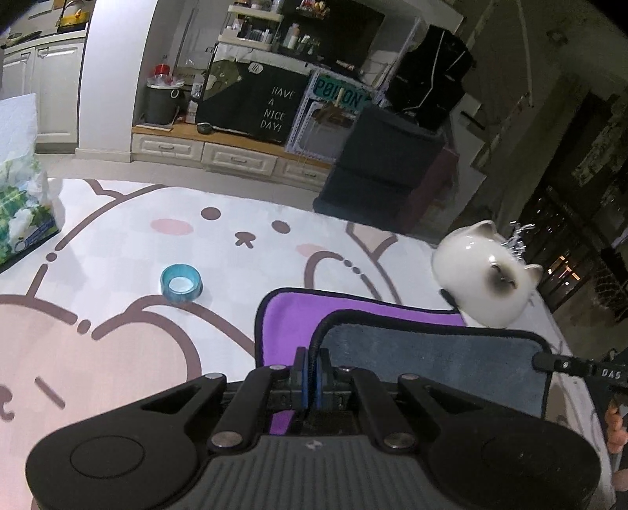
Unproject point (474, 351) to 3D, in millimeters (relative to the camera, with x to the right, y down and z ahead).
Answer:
(138, 55, 219)

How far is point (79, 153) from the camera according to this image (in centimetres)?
132.9

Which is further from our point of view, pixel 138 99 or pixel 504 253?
pixel 138 99

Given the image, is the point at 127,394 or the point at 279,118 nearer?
the point at 127,394

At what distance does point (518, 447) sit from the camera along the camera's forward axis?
48 mm

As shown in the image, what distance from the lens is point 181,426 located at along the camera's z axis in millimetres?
62

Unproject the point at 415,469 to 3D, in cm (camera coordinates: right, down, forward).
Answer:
(2.1, 3.8, 4.9)

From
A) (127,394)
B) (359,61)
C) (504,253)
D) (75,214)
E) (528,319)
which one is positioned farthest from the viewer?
(359,61)

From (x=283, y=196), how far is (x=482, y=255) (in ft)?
5.251

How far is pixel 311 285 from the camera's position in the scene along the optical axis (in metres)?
0.309

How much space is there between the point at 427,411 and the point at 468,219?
9.272 ft

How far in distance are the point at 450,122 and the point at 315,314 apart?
197.9 centimetres

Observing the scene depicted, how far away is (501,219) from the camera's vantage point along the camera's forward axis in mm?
2427

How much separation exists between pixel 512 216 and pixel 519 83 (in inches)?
52.71

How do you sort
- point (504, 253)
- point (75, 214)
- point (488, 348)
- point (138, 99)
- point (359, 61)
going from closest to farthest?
point (488, 348) < point (75, 214) < point (504, 253) < point (138, 99) < point (359, 61)

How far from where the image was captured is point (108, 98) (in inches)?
45.22

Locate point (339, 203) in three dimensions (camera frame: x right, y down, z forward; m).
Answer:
(0.101, -0.314, 1.076)

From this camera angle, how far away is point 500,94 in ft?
4.690

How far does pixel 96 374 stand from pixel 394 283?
337 mm

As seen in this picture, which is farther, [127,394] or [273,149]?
[273,149]

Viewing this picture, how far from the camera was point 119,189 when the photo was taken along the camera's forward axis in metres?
0.295

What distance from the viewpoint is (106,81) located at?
1058 mm

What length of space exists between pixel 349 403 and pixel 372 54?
86.79 inches
